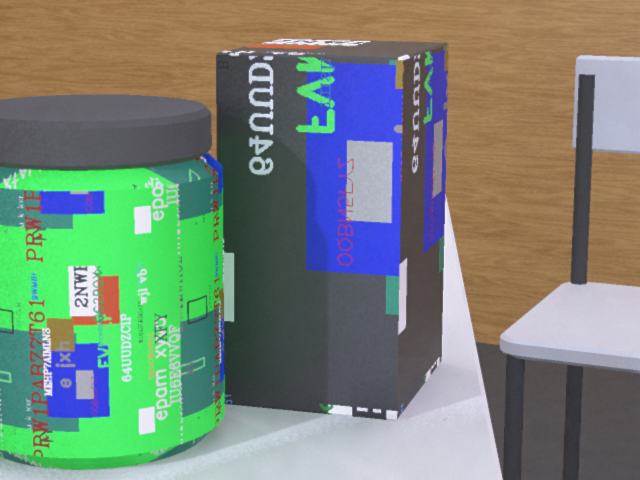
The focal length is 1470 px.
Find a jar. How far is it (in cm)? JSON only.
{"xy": [109, 280], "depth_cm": 44.0}
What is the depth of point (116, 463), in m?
0.456
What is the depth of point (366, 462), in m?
0.464
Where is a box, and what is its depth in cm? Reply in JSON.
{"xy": [332, 222], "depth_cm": 49.6}
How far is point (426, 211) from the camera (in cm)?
52.8
